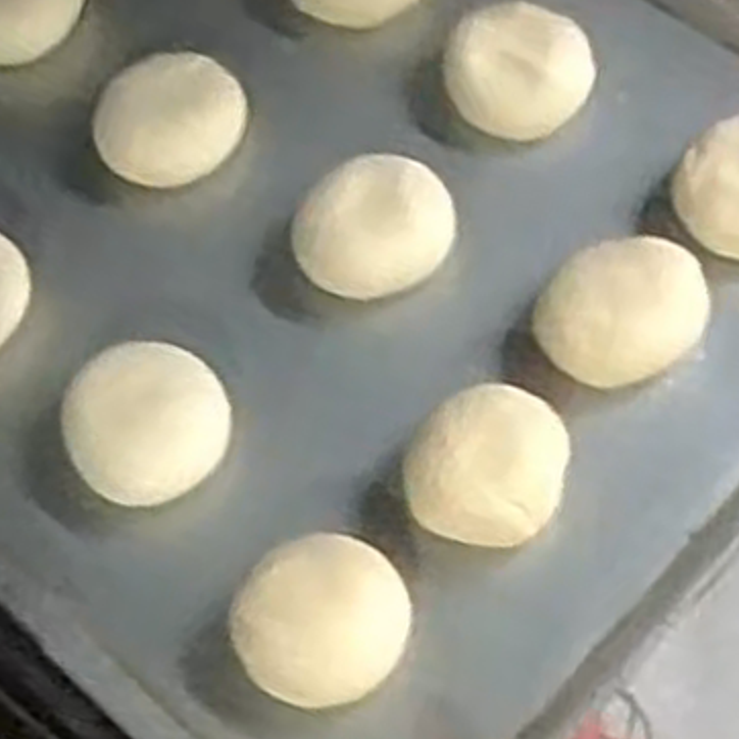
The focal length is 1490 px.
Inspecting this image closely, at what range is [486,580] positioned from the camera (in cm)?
46.0

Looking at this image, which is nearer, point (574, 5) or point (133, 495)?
point (133, 495)

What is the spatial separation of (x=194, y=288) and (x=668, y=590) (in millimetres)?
192

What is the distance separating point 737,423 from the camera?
0.473 metres

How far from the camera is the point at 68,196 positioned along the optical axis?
545 millimetres

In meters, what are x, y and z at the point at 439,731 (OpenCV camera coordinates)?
(0.021, 0.107, 0.435)

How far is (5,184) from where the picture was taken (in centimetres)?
54.8

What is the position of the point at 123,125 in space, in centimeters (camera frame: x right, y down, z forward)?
(-8.7, -8.6, 53.1)

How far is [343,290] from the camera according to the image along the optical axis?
0.502 metres

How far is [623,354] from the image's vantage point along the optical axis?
467 mm

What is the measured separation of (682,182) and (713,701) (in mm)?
921

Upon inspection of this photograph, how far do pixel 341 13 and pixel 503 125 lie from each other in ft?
0.265

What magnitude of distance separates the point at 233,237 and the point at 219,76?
6.1cm

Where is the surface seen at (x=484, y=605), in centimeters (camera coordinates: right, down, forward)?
(3.6, 7.3, 45.6)

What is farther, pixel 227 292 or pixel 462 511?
pixel 227 292

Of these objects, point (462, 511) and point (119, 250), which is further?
point (119, 250)

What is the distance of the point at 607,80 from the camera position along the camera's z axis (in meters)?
0.540

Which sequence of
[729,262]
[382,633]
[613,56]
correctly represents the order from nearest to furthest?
[382,633] < [729,262] < [613,56]

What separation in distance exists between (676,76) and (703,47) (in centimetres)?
1.5

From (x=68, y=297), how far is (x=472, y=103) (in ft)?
0.517

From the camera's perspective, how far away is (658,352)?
0.466 m

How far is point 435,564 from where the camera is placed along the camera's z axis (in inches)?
18.28

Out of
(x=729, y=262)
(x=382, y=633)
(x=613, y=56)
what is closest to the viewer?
(x=382, y=633)
